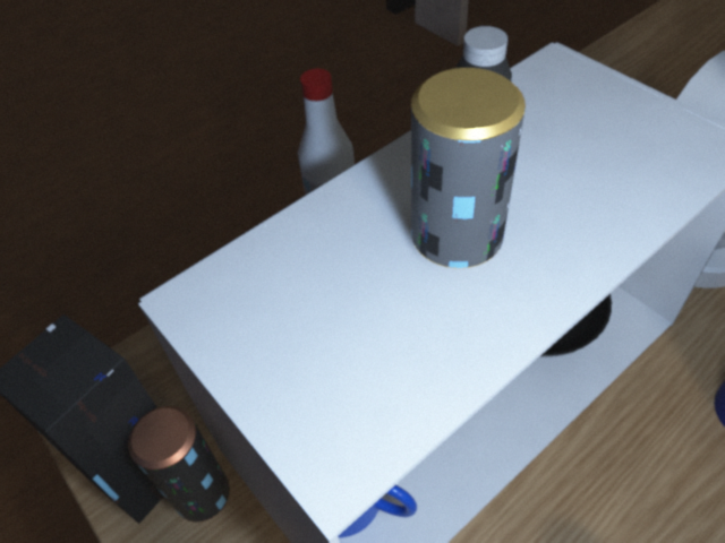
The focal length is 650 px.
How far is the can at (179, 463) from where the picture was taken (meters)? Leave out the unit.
0.503
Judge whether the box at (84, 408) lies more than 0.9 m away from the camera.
No.
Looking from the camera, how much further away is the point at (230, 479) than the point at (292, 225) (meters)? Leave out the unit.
0.134
